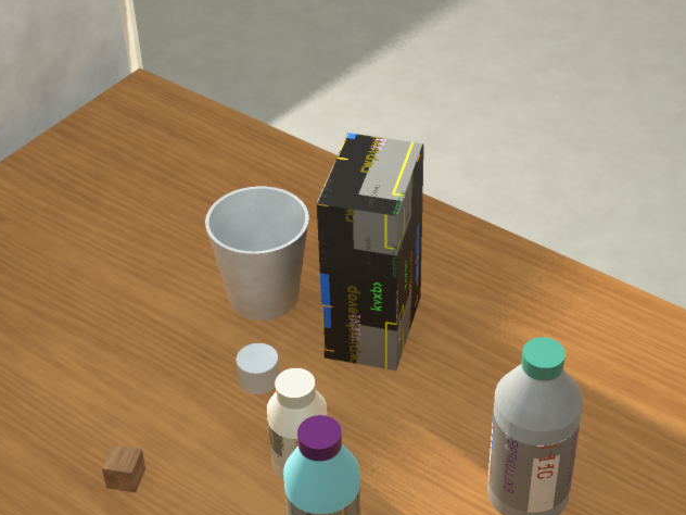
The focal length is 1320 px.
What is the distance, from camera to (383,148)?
1071 mm

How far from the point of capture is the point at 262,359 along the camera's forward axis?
110.5cm

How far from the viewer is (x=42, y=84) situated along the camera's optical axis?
140.5 centimetres

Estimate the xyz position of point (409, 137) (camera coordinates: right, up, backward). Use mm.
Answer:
(142, 256, -2813)

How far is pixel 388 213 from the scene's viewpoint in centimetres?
101.1

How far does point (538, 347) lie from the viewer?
92.8 cm

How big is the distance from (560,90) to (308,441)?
2.15 meters

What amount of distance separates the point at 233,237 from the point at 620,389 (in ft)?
1.19

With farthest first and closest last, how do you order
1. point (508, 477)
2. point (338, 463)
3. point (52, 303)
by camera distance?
1. point (52, 303)
2. point (508, 477)
3. point (338, 463)

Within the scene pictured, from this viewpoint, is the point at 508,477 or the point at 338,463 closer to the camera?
the point at 338,463

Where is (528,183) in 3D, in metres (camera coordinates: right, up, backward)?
(0.378, 0.152, -2.691)

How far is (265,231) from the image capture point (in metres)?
1.19

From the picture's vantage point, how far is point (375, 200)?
3.355 ft

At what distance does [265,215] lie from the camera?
3.881 feet

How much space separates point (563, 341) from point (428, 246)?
0.559 feet

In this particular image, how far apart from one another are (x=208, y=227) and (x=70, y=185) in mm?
253

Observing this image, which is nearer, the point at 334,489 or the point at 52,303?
the point at 334,489

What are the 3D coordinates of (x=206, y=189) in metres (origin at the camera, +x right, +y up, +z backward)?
(-0.135, 0.067, -1.314)

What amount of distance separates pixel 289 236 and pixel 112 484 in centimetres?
27.7

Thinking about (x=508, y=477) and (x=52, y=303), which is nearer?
(x=508, y=477)

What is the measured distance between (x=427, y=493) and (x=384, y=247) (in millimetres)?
195

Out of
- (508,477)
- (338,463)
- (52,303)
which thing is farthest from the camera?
(52,303)

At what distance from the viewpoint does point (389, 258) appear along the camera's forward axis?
1.04 meters
